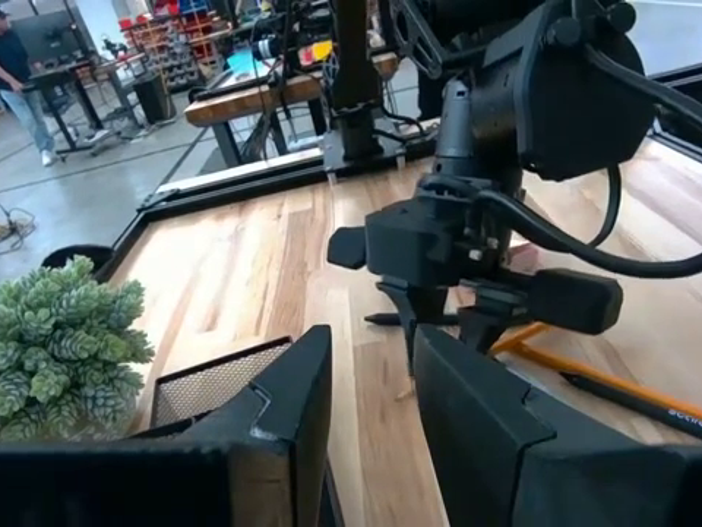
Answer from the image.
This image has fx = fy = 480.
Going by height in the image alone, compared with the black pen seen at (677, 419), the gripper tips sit higher.
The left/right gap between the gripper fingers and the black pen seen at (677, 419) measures 7.3 inches right.
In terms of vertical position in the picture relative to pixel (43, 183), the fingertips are further down.
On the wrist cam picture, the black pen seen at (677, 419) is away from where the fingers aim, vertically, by 4.7 inches down.
